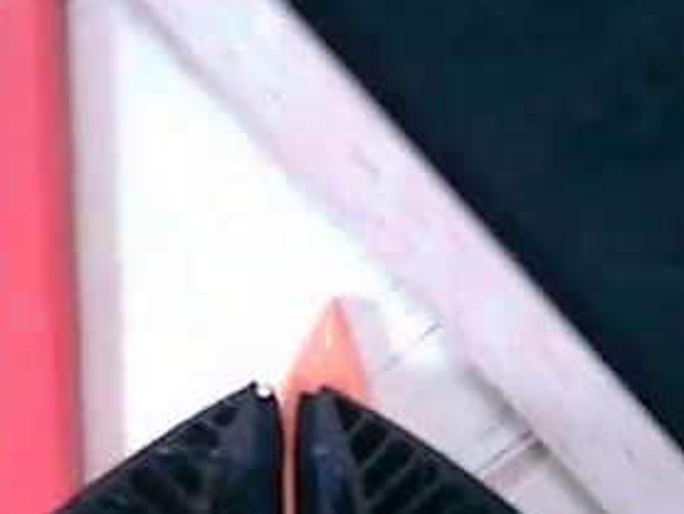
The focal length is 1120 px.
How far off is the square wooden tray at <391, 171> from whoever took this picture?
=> 120 mm
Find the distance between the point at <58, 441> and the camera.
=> 128 mm
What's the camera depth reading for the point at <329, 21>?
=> 119 mm
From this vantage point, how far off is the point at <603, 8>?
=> 119 mm
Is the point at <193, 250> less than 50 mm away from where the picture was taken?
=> no
